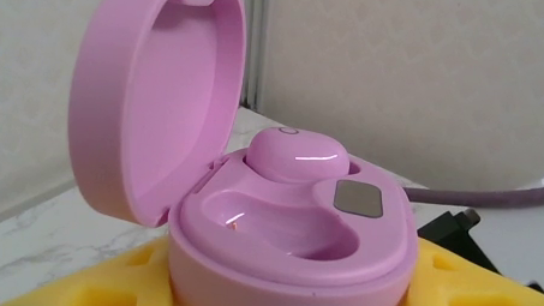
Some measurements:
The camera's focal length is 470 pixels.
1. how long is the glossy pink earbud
It comes to about 21 millimeters.
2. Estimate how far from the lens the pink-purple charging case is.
It's about 58 millimeters away.
